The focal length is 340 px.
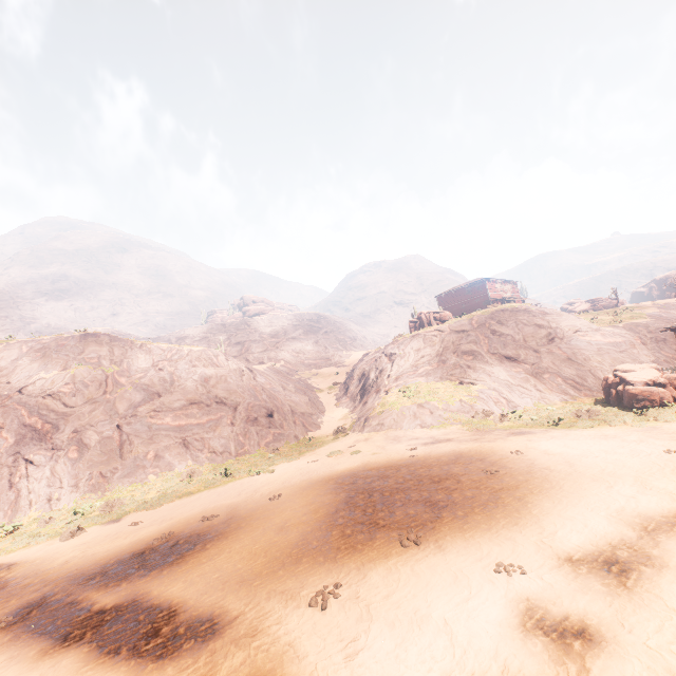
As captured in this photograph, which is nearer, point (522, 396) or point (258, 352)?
point (522, 396)

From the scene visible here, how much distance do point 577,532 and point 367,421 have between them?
693 inches

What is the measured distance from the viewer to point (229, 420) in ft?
84.0

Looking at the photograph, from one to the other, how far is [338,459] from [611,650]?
1484cm

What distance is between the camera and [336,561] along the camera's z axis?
26.4 ft

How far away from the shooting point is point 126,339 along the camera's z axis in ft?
104

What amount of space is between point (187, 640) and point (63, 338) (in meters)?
33.9

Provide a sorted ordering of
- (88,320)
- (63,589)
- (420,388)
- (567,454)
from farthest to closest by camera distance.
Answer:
(88,320) → (420,388) → (567,454) → (63,589)

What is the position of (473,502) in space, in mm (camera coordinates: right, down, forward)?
(3972, 4806, 9891)

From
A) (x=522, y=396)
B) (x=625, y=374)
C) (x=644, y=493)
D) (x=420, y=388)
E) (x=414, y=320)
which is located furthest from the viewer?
(x=414, y=320)

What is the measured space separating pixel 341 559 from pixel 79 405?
2393 centimetres

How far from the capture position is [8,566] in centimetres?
1163

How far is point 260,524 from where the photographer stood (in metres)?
11.3

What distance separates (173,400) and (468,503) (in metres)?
22.4

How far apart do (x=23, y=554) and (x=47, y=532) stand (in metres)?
2.52

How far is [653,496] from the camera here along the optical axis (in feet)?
26.8

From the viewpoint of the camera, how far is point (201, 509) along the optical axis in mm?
14227

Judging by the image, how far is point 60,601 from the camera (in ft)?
28.3

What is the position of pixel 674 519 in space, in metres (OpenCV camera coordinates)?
(7.08, 3.81, 7.11)

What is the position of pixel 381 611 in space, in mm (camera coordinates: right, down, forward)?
(782, 4872, 6031)

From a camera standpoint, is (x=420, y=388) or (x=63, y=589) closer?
(x=63, y=589)

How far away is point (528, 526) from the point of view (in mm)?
7941

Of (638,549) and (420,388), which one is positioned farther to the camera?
(420,388)
